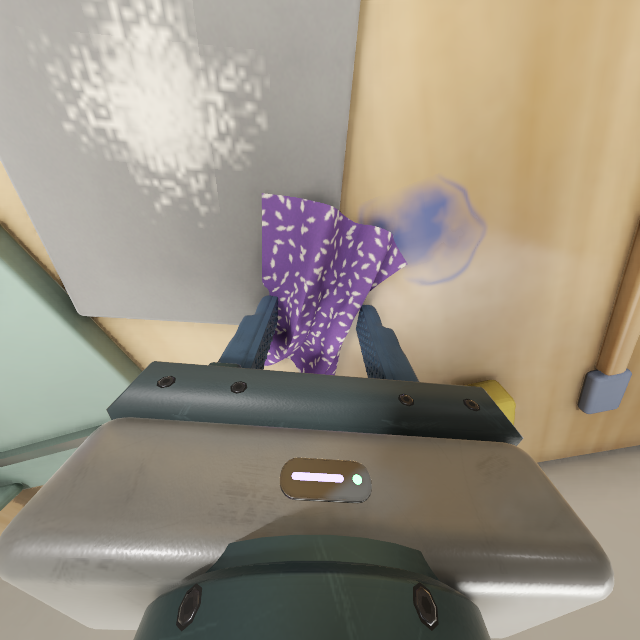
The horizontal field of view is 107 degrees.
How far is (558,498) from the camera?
5.1 cm

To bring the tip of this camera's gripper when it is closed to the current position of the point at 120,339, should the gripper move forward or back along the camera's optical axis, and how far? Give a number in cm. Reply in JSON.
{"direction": "forward", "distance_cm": 2.8}

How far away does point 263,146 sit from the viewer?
11.8cm

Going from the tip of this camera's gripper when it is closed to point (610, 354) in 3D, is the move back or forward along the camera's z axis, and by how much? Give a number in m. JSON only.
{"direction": "forward", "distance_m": 0.024}

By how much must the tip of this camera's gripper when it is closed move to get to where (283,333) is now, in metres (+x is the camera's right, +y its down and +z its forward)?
(-0.025, 0.014, 0.003)

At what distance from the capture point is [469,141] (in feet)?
0.415

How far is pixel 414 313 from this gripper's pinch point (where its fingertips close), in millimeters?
75

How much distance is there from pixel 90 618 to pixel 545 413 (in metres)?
0.334

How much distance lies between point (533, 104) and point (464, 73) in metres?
0.040

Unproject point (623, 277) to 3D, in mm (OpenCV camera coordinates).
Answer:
(210, -29, 163)

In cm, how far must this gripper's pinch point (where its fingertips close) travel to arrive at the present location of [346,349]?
5.0

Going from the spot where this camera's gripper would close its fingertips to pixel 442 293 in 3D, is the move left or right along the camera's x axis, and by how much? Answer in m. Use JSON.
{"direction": "right", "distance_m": 0.090}

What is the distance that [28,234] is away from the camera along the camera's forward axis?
15.1cm

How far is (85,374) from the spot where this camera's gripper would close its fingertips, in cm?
19.0

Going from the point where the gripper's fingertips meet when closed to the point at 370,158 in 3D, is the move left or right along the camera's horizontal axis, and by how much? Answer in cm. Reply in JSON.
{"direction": "right", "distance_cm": 2.9}

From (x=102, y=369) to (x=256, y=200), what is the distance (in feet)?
0.581

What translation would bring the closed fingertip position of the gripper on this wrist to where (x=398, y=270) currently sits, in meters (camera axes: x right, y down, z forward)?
(0.055, -0.029, -0.001)

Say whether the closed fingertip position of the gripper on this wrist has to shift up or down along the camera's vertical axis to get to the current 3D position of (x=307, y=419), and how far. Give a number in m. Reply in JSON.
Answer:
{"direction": "down", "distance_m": 0.031}

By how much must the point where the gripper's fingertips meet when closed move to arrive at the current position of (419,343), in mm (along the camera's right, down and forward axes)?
(83, 24, 30)

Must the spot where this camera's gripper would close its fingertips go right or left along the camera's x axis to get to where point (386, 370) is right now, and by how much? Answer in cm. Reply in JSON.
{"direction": "right", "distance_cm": 3.0}
